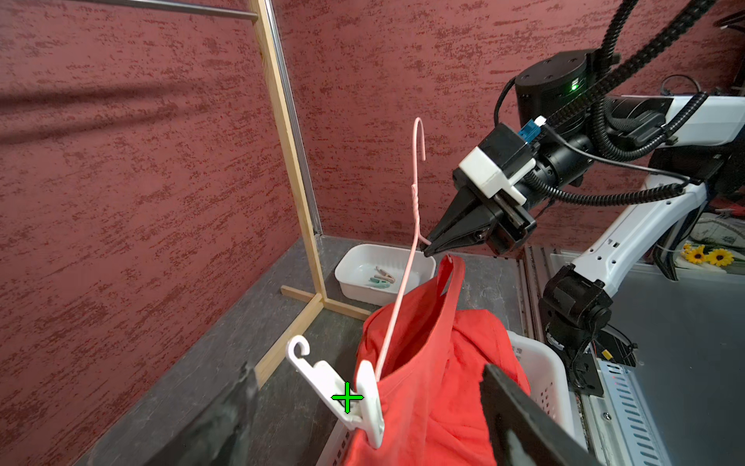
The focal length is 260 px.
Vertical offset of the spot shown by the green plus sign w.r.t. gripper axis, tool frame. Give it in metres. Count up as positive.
-0.048

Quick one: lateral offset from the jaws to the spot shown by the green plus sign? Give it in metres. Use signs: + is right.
-0.012

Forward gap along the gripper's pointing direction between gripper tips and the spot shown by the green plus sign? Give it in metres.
0.024

